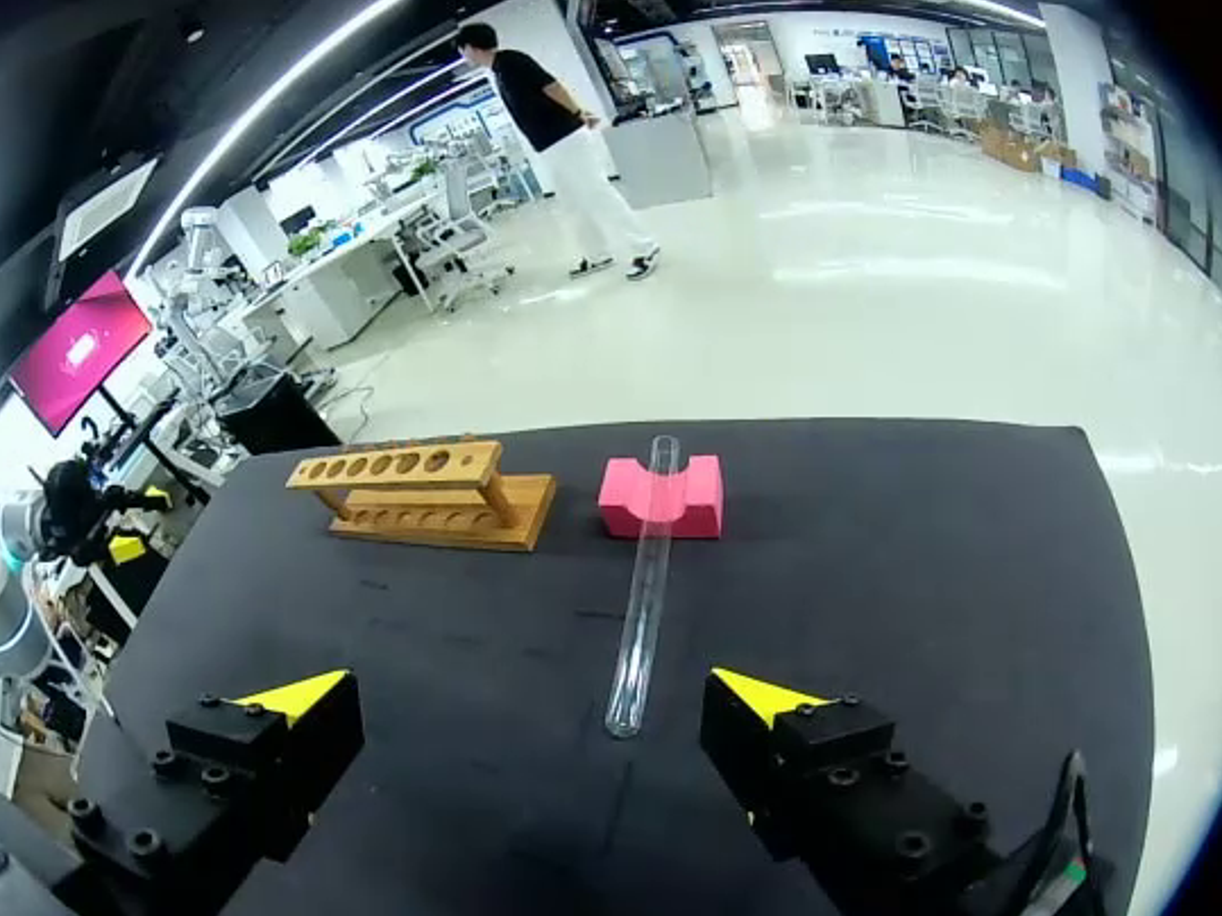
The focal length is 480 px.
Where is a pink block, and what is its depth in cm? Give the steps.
Location: (697, 490)
Opposite edges: (599, 497), (722, 497)
Span in the image = 722 − 599 = 123 px
Actual span ≈ 8.0 cm
Distance = focal length × actual span / span in the image = 480 × 8.0 / 123 = 31.2 cm
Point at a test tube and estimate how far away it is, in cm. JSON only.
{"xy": [651, 558], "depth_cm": 31.3}
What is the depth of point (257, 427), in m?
1.877
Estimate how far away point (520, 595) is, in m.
0.341
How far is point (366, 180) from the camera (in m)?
3.571
